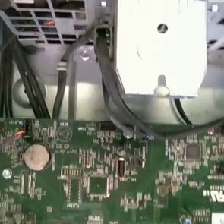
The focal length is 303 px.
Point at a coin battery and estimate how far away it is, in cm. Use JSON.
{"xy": [36, 156], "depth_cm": 23.3}
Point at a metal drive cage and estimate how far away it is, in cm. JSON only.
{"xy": [160, 32], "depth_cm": 16.0}
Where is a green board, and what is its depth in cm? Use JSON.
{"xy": [99, 184], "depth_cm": 23.7}
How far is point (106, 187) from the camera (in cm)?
23.7
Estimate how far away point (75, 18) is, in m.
0.196
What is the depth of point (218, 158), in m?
0.237
